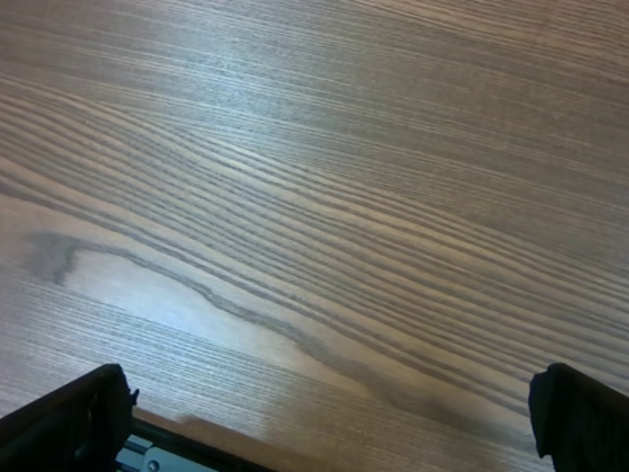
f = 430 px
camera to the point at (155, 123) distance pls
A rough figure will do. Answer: 13 in
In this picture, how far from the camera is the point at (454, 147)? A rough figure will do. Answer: 12 in
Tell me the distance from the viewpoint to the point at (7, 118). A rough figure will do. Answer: 14 in
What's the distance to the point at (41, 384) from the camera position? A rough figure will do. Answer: 14 in
